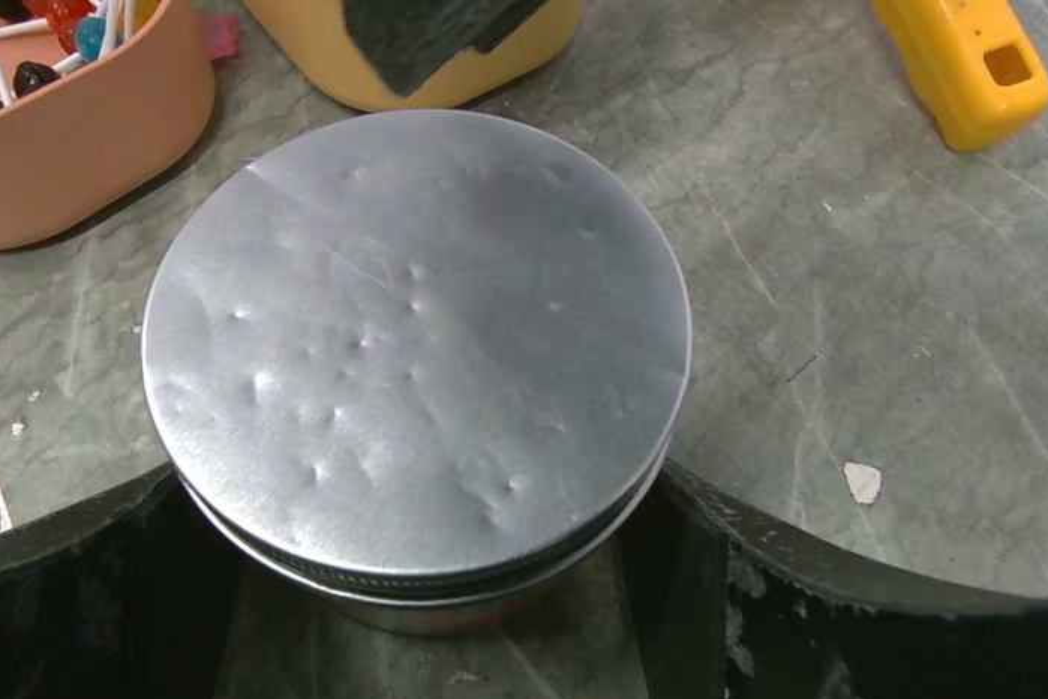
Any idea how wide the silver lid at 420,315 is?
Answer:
about 7.9 cm
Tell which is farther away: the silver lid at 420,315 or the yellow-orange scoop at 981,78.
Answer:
the yellow-orange scoop
